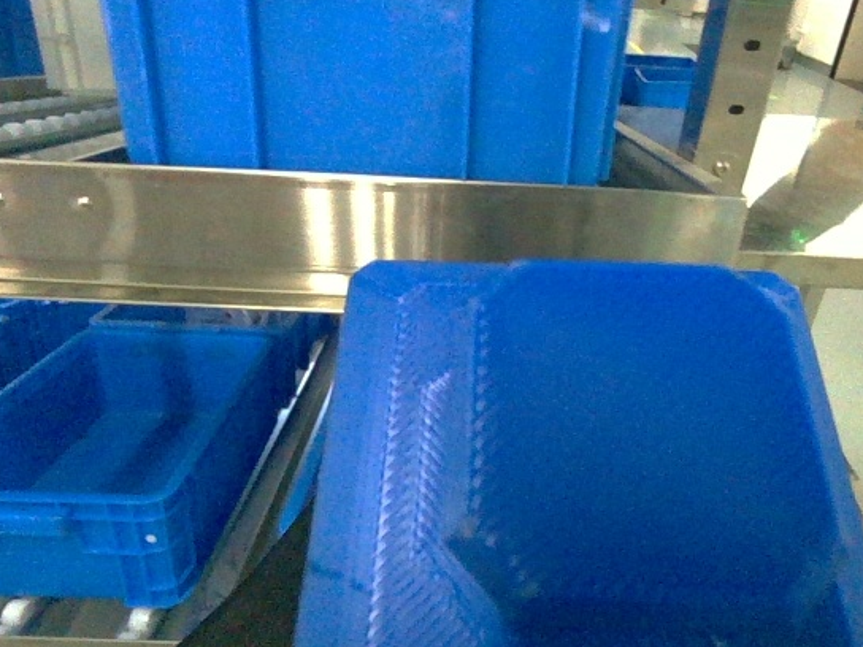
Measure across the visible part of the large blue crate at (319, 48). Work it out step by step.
Physical size ≈ 31.6 cm
Opposite edges: (110, 48), (624, 48)
Size in pixels = 624 - 110 = 514 px
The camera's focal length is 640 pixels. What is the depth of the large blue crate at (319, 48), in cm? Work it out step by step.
Distance = focal length · physical size / size in pixels = 640 · 31.6 / 514 = 39.3 cm
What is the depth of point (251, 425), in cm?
94.7
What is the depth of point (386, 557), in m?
0.067
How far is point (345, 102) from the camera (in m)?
0.400
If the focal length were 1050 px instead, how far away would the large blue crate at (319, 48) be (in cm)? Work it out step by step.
Distance = focal length · physical size / size in pixels = 1050 · 31.6 / 514 = 64.6 cm
